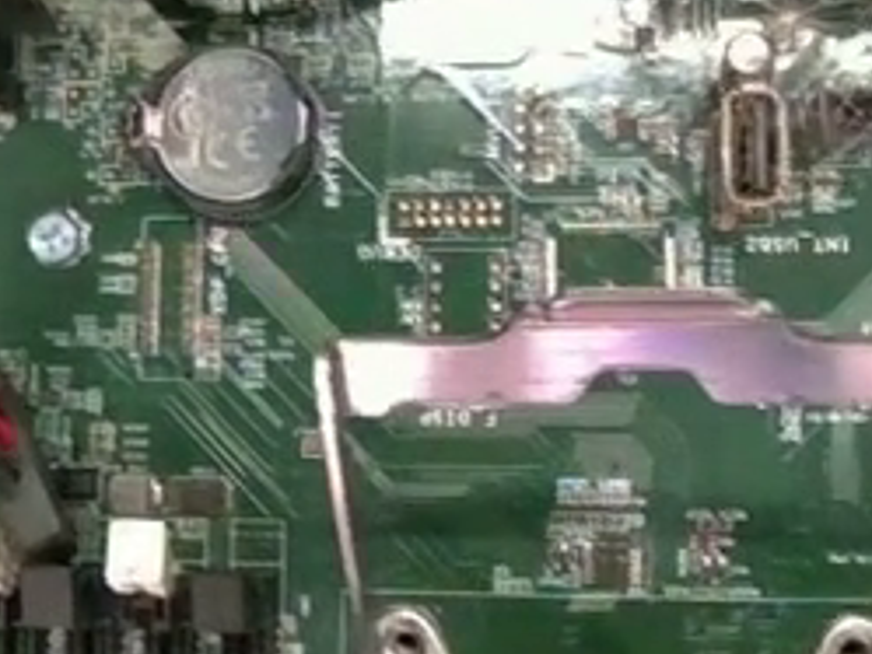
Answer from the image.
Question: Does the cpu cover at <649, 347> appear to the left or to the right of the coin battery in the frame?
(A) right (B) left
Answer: A

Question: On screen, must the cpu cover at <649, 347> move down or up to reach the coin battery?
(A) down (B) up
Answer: B

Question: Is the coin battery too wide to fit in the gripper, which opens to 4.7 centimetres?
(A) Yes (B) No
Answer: B

